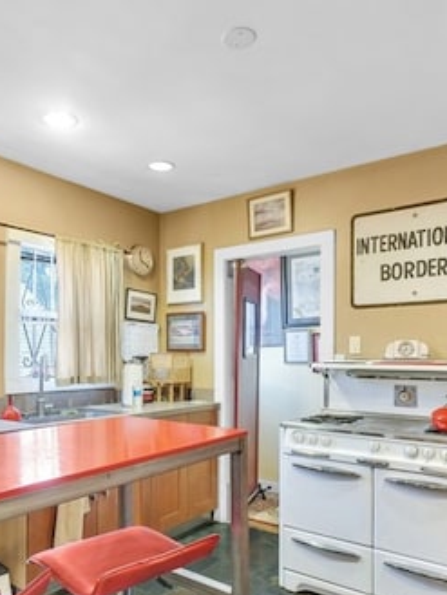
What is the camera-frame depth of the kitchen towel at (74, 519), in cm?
254.9
